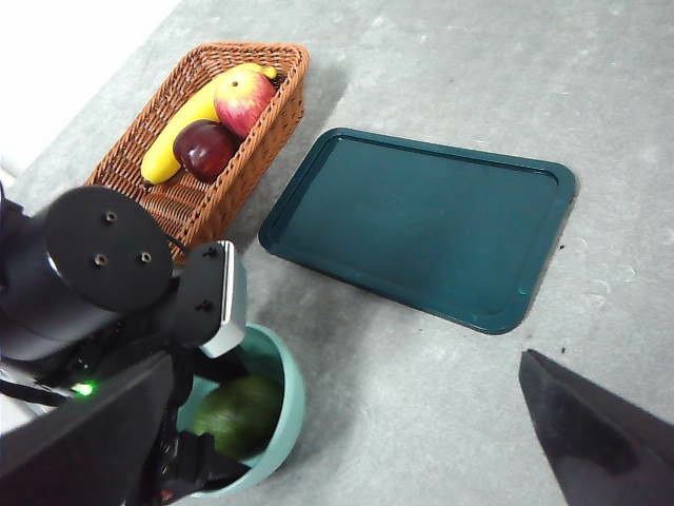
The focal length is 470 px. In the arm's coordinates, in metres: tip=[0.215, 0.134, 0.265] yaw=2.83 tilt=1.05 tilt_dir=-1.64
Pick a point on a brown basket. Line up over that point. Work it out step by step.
Brown basket: at (258, 127)
Where the gripper would land: below the picture
Gap right in the picture ≈ -0.157 m
Gap up in the picture ≈ 0.336 m
Picture right, in the arm's axes = (cos(yaw), sin(yaw)) = (cos(2.83), sin(2.83)) = (-0.952, 0.307)
Picture up, in the arm's axes = (-sin(yaw), cos(yaw)) = (-0.307, -0.952)
Move = gap right · picture right + gap up · picture up = -0.157 · (-0.952, 0.307) + 0.336 · (-0.307, -0.952) = (0.046, -0.368) m
Target = tip + move = (0.215, 0.134) + (0.046, -0.368) = (0.261, -0.234) m
Length of the move = √(0.046² + (-0.368)²) = 0.371 m
Lined up already (within 0.02 m)? 0.371 ≥ 0.02, so no
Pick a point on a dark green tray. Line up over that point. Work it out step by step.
Dark green tray: at (421, 221)
Where the gripper would land: below the picture
Gap right in the picture ≈ -0.016 m
Gap up in the picture ≈ 0.226 m
Picture right, in the arm's axes = (cos(yaw), sin(yaw)) = (cos(2.83), sin(2.83)) = (-0.952, 0.307)
Picture up, in the arm's axes = (-sin(yaw), cos(yaw)) = (-0.307, -0.952)
Move = gap right · picture right + gap up · picture up = -0.016 · (-0.952, 0.307) + 0.226 · (-0.307, -0.952) = (-0.054, -0.220) m
Target = tip + move = (0.215, 0.134) + (-0.054, -0.220) = (0.161, -0.086) m
Length of the move = √((-0.054)² + (-0.220)²) = 0.227 m
Lined up already (within 0.02 m)? 0.227 ≥ 0.02, so no
